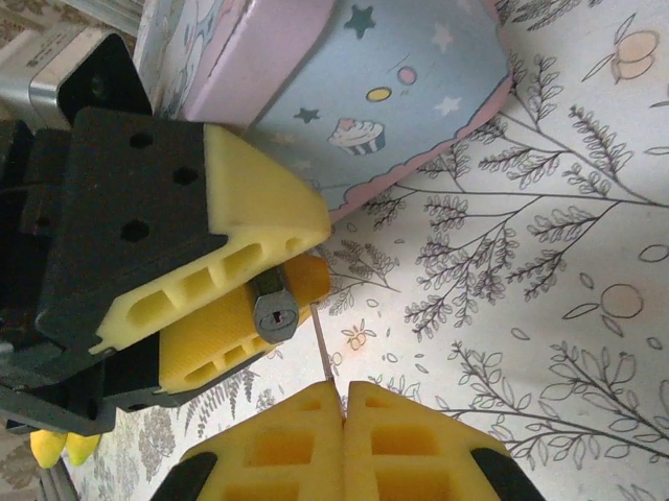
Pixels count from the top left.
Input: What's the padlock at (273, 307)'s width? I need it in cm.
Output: 1.3 centimeters
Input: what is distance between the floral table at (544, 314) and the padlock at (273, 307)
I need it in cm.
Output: 7.7 centimeters
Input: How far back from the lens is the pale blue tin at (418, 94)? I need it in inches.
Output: 4.3 inches
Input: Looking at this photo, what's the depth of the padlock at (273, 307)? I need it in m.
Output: 0.114 meters
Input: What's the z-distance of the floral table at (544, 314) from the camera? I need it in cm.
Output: 11.6 centimeters
